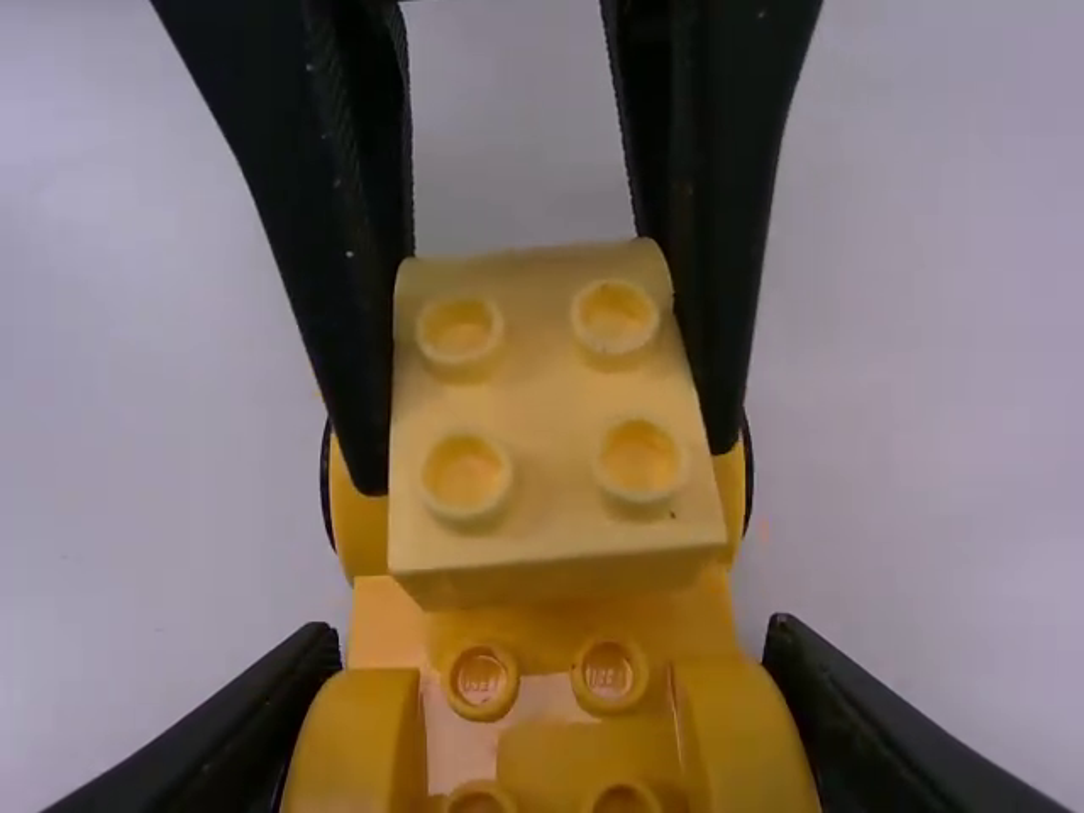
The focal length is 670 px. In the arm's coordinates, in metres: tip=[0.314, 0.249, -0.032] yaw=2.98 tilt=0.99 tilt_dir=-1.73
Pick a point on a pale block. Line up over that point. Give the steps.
Pale block: at (551, 407)
Going straight down, the gripper lands at: (548, 657)
Gap right in the image ≈ 0.001 m
Gap up in the image ≈ 0.019 m
Image right, in the arm's axes = (cos(yaw), sin(yaw)) = (cos(2.98), sin(2.98)) = (-0.987, 0.161)
Image up, in the arm's axes = (-sin(yaw), cos(yaw)) = (-0.161, -0.987)
Move = gap right · image right + gap up · image up = 0.001 · (-0.987, 0.161) + 0.019 · (-0.161, -0.987) = (-0.004, -0.019) m
Target = tip + move = (0.314, 0.249) + (-0.004, -0.019) = (0.310, 0.230) m
Length of the move = √((-0.004)² + (-0.019)²) = 0.019 m
Lined up already (within 0.02 m)? 0.019 < 0.02, so yes
